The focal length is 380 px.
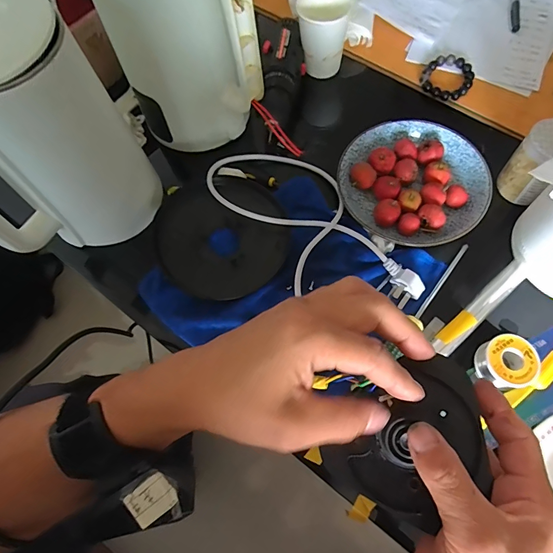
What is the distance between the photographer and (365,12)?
0.591 meters

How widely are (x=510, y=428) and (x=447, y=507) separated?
3.03 inches

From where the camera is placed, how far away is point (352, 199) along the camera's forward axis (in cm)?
47.6

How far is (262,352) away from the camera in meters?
0.201

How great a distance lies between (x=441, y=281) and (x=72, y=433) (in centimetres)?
38.2

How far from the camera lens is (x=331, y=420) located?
0.200 m

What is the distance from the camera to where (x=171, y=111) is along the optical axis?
499mm

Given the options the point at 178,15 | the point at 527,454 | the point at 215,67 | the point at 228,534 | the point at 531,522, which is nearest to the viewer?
the point at 531,522

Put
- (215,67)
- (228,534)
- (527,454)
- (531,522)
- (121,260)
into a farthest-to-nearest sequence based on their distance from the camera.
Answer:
(228,534) → (121,260) → (215,67) → (527,454) → (531,522)

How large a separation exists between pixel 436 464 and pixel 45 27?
41.3cm

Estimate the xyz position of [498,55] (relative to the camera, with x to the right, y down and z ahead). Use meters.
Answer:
(0.322, -0.317, 0.560)

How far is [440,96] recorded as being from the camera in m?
0.543

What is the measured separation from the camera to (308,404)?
201 millimetres

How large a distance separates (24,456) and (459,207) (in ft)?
1.559

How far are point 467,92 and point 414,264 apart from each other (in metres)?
0.278

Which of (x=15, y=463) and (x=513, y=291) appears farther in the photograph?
(x=513, y=291)

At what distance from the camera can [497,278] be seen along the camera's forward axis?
42.1cm

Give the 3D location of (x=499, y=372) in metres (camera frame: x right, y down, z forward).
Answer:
(0.222, 0.096, 0.360)

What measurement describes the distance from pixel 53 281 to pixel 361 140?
2.520 feet

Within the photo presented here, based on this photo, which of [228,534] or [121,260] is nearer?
[121,260]

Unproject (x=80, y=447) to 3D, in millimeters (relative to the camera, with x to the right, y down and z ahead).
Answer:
(-112, 98, 216)

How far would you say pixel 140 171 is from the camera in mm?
461

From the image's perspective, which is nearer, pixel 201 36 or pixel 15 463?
pixel 15 463
